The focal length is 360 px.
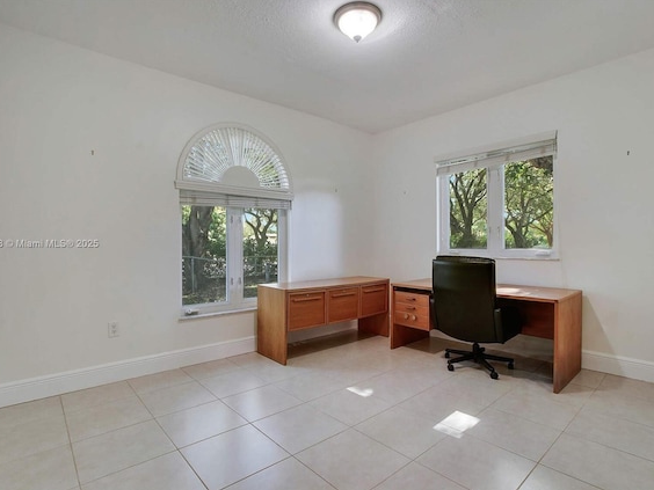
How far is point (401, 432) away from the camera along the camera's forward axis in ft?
6.89

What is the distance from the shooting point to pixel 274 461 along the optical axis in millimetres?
1821

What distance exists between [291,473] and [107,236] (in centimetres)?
230

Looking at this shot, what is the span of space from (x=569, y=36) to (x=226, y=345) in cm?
386

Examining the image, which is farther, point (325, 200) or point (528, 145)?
point (325, 200)

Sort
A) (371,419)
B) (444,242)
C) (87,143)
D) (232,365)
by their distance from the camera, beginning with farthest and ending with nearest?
(444,242) > (232,365) > (87,143) > (371,419)

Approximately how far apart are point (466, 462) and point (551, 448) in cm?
52

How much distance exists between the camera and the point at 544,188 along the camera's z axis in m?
3.47

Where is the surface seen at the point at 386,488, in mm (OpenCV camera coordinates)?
(271, 1111, 1627)

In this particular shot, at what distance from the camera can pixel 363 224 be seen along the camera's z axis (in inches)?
192

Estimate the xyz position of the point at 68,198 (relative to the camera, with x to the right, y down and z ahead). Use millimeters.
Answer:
(-1983, -357, 2692)

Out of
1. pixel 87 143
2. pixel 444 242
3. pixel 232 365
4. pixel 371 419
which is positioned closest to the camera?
pixel 371 419

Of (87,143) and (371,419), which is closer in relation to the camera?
(371,419)

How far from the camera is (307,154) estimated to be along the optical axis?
4.24m

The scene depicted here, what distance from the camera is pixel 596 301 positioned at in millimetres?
3129

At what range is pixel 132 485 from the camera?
1627mm

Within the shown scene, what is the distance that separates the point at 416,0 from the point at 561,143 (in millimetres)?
2007

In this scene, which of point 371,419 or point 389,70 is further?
point 389,70

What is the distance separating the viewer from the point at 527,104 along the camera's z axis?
351 cm

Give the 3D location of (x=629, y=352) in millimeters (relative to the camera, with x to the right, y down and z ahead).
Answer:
(2495, 891, 2980)

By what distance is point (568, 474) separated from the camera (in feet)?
5.71

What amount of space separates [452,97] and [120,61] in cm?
314

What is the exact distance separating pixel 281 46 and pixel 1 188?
2244mm
